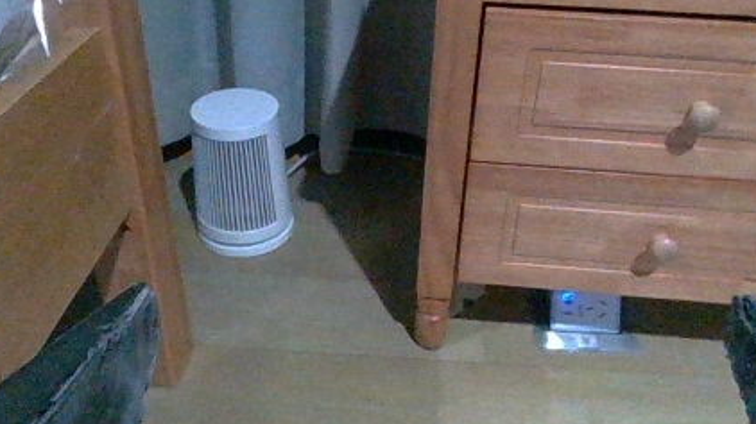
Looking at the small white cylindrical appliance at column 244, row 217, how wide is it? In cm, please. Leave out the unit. 11.3
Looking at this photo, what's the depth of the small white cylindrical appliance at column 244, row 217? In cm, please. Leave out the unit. 91.1
